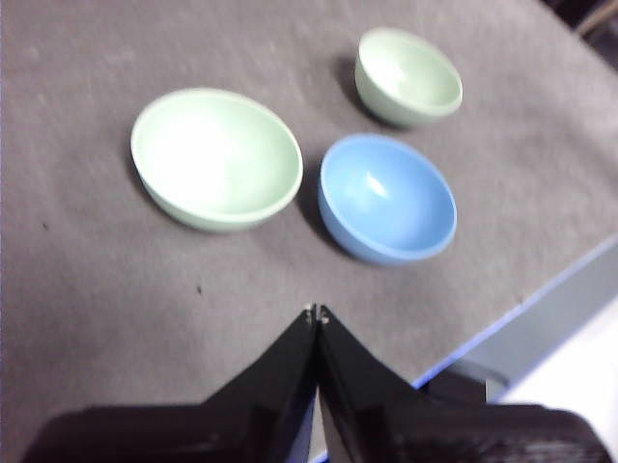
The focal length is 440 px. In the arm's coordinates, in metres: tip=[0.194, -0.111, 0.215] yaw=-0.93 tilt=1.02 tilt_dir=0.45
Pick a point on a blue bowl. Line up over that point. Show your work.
Blue bowl: at (387, 198)
Going straight down, the gripper lands at: (220, 452)
Error right in the picture: about 0.141 m
Error up in the picture: about 0.248 m
Picture right, in the arm's axes = (cos(yaw), sin(yaw)) = (cos(-0.93), sin(-0.93)) = (0.598, -0.802)
Picture up, in the arm's axes = (-sin(yaw), cos(yaw)) = (0.802, 0.598)
Move = error right * picture right + error up * picture up = 0.141 * (0.598, -0.802) + 0.248 * (0.802, 0.598) = (0.283, 0.035) m
New position = tip + move = (0.194, -0.111) + (0.283, 0.035) = (0.477, -0.076) m
Distance to move = sqrt(0.283^2 + 0.035^2) = 0.285 m
Lined up to begin with (within 0.02 m)? 0.285 >= 0.02, so no
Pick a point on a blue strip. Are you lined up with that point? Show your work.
Blue strip: at (502, 323)
Going straight down, the gripper lands at: (220, 452)
Error right in the picture: about 0.274 m
Error up in the picture: about 0.137 m
Picture right, in the arm's axes = (cos(yaw), sin(yaw)) = (cos(-0.93), sin(-0.93)) = (0.598, -0.802)
Picture up, in the arm's axes = (-sin(yaw), cos(yaw)) = (0.802, 0.598)
Move = error right * picture right + error up * picture up = 0.274 * (0.598, -0.802) + 0.137 * (0.802, 0.598) = (0.274, -0.138) m
New position = tip + move = (0.194, -0.111) + (0.274, -0.138) = (0.468, -0.249) m
Distance to move = sqrt(0.274^2 + (-0.138)^2) = 0.307 m
Lined up (within 0.02 m)? 0.307 >= 0.02, so no
